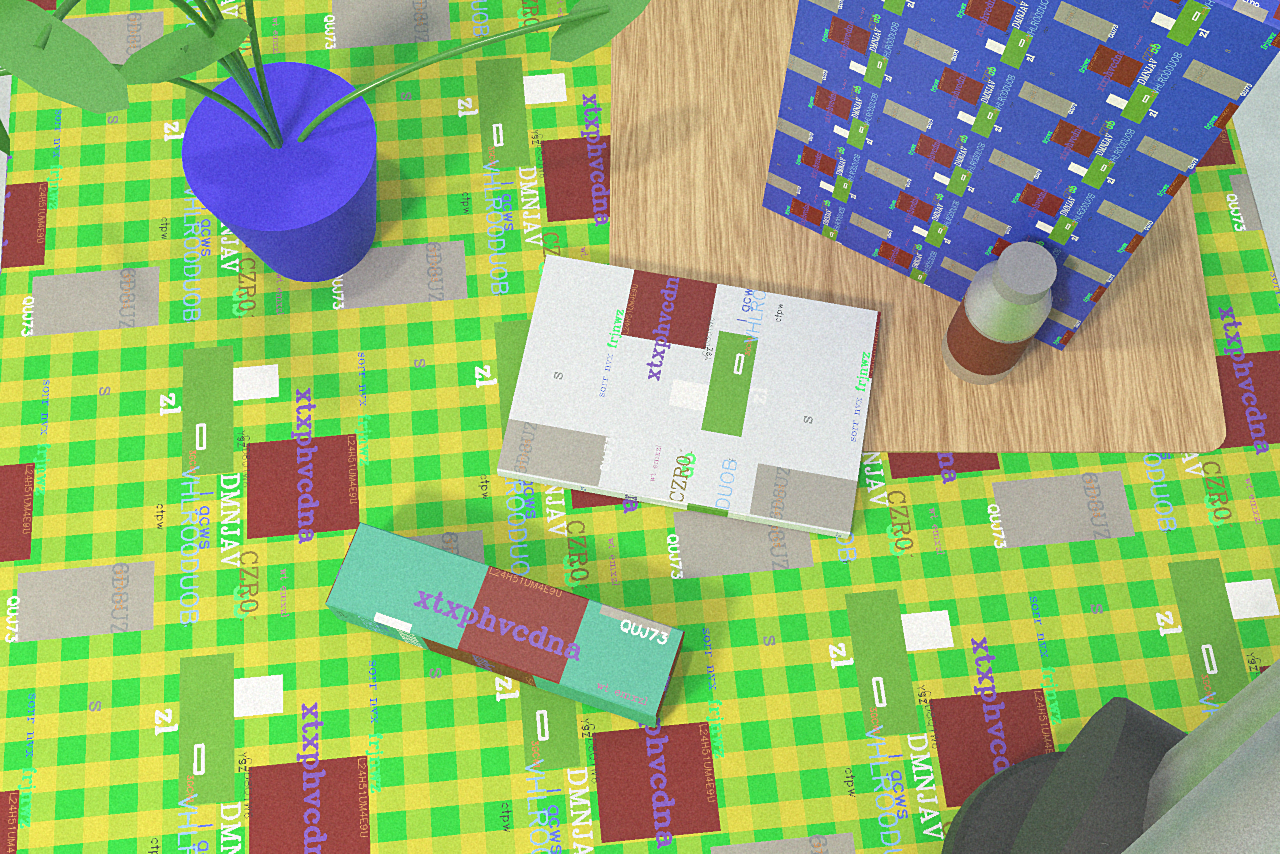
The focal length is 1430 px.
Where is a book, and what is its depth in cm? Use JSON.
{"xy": [693, 396], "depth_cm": 81.2}
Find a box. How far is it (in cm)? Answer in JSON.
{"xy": [506, 624], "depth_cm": 74.1}
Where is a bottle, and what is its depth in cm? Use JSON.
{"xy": [1000, 314], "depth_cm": 75.0}
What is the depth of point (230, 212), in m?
0.759
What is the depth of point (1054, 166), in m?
0.688
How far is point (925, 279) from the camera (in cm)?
84.2
